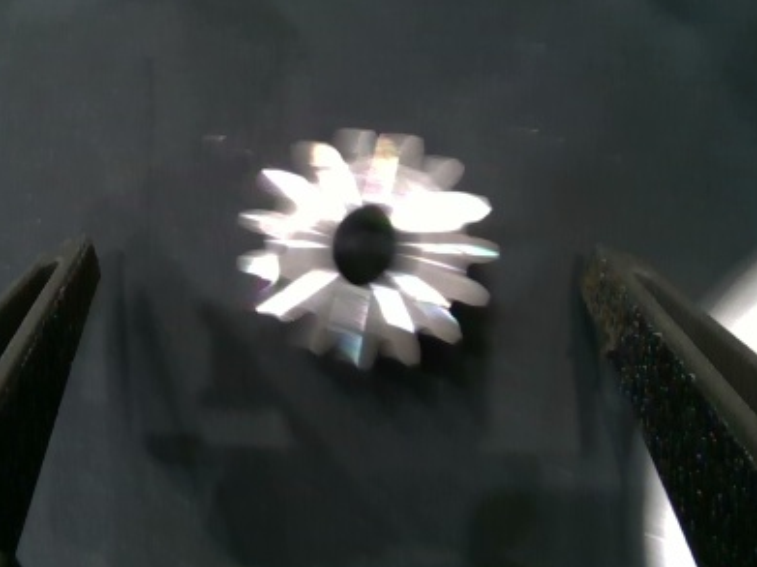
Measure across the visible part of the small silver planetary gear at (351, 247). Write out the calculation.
True size ~ 4.0 cm
Edge pixels: (266, 244), (499, 254)
Apparent size = sqrt((499 - 266)**2 + (254 - 244)**2) = 233 px
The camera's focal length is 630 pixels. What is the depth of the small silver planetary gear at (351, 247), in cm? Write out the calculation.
Depth = focal length * true size / apparent size = 630 * 4.0 / 233 = 10.8 cm
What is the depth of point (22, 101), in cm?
13.9
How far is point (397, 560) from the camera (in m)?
0.13
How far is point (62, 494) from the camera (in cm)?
13.5
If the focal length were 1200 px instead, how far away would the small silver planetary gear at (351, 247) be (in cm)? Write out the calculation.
Depth = focal length * true size / apparent size = 1200 * 4.0 / 233 = 20.6 cm
